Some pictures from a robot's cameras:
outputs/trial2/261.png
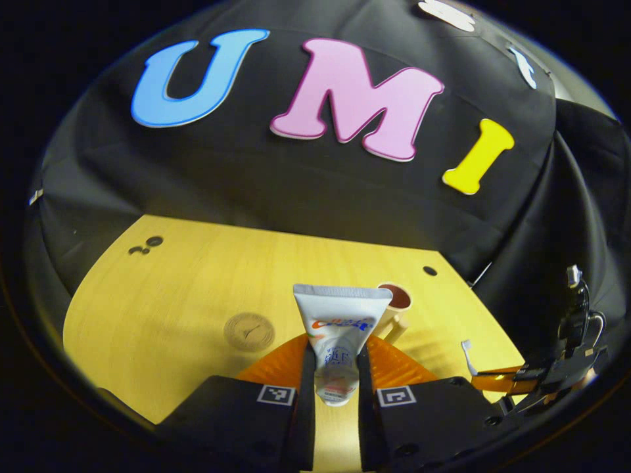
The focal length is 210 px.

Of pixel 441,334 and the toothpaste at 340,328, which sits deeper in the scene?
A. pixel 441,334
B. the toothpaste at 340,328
A.

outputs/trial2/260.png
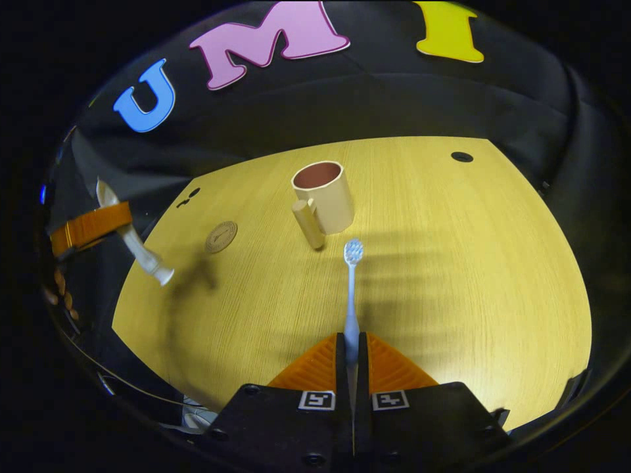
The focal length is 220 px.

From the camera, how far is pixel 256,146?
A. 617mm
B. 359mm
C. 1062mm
A.

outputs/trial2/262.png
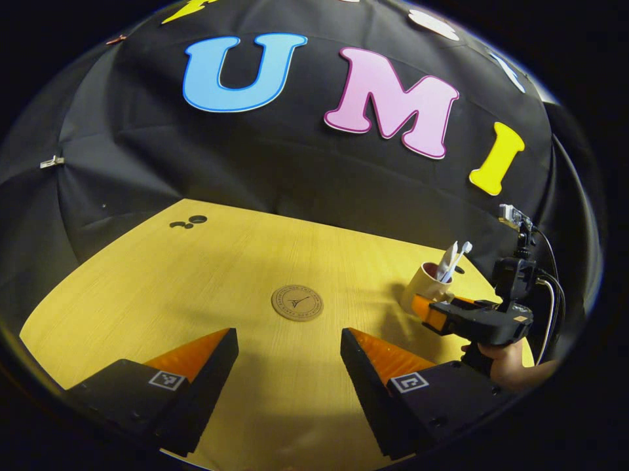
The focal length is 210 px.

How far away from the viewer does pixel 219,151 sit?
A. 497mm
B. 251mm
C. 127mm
A.

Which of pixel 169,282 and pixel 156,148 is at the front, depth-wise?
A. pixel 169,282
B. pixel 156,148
A.

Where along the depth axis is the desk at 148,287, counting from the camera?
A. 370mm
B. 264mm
B.

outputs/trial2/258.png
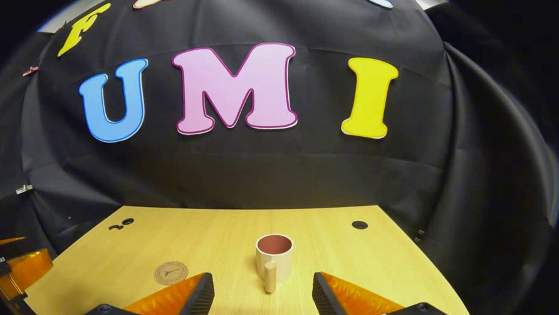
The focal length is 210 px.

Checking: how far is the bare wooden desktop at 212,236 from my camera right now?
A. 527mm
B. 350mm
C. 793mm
A.

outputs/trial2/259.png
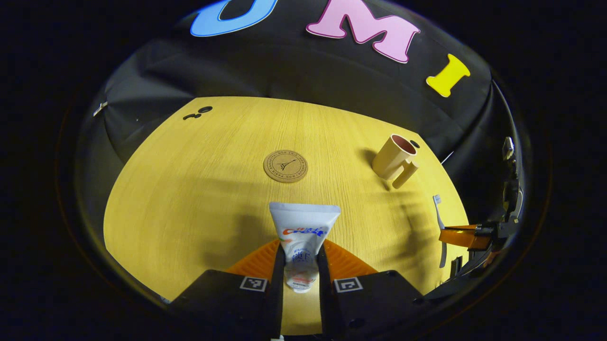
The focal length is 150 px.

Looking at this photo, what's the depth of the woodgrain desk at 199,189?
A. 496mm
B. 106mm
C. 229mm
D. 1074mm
C.

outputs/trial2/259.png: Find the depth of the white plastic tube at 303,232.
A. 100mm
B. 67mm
A.

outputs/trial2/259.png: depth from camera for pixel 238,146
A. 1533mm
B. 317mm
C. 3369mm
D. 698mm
B.

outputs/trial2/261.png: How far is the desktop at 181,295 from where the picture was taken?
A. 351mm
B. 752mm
A.

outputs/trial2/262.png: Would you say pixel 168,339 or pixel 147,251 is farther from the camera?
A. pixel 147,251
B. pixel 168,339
A.

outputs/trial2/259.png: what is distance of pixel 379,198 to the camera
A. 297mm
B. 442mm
A.

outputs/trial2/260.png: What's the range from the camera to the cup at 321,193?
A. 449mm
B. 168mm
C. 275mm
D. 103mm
C.

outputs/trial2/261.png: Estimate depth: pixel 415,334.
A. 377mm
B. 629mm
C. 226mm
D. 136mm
A.

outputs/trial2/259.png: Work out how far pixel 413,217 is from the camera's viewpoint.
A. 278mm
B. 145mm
A.

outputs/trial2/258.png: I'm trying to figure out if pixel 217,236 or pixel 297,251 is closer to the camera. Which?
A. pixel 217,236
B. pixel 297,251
B.

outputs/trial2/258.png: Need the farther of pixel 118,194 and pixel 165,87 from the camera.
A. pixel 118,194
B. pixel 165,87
A.

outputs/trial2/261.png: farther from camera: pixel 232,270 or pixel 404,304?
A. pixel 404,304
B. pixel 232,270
B.

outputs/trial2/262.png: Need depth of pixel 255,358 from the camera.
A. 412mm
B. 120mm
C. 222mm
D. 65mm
C.

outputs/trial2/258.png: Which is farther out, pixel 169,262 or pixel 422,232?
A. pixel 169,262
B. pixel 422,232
B.

